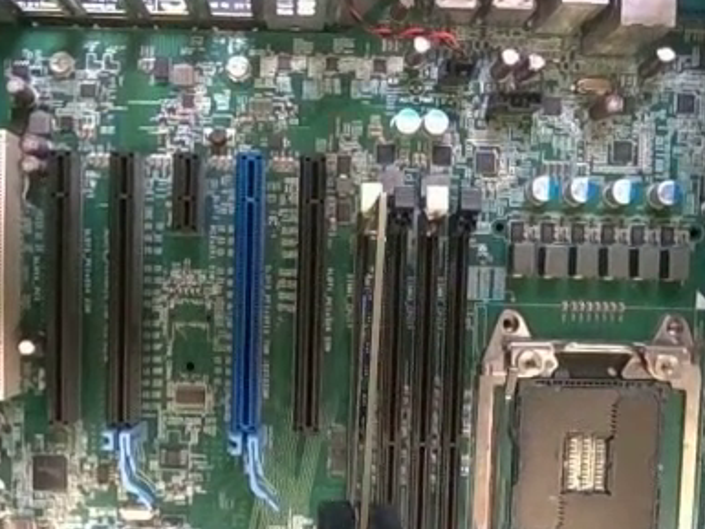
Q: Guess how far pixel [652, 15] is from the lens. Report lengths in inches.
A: 8.7in.
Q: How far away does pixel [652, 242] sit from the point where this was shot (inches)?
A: 9.8in.
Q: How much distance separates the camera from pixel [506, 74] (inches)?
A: 9.5in.
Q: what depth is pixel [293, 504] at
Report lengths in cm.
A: 23.6cm.
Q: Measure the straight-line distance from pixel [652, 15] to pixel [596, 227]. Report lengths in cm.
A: 6.6cm.
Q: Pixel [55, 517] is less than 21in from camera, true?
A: Yes.
